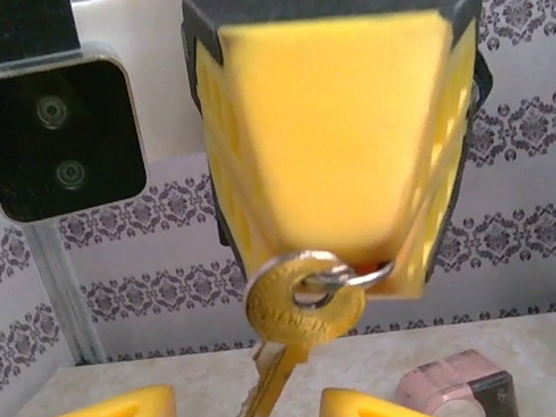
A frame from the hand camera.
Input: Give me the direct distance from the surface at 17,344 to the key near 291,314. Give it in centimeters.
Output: Around 79.8 centimeters
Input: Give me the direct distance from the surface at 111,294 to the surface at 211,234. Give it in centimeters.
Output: Around 21.2 centimeters
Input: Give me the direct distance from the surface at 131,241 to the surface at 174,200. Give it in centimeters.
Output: Around 10.4 centimeters
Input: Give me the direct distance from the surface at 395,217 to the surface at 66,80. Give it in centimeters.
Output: Around 9.9 centimeters
